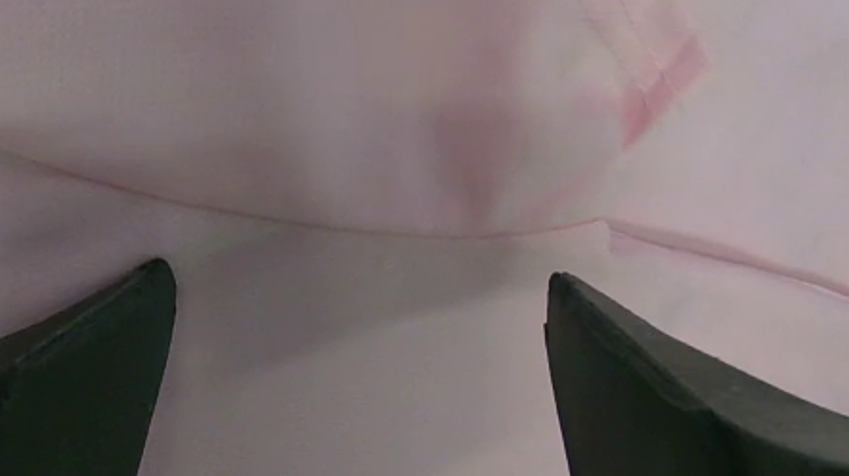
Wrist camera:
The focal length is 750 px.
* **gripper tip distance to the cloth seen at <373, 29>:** 5 cm.
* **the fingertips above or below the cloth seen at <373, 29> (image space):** Below.
